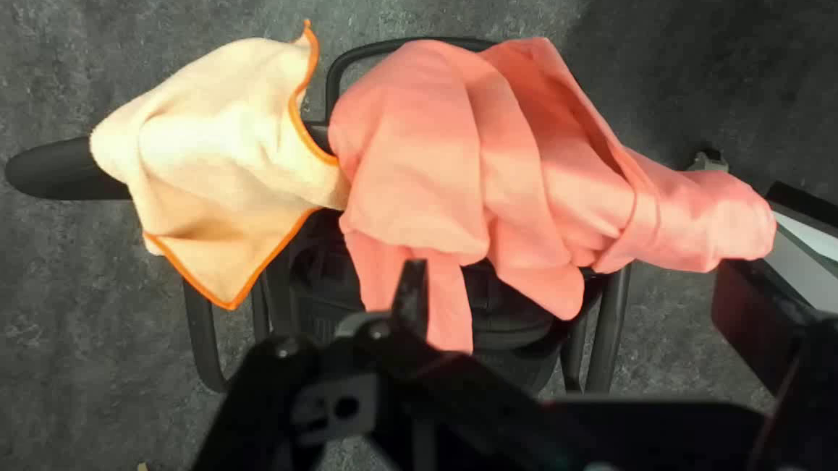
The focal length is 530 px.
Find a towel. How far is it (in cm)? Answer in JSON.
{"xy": [493, 173], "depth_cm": 30.3}
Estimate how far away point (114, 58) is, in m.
1.307
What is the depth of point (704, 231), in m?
0.341
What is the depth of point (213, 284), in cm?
37.9
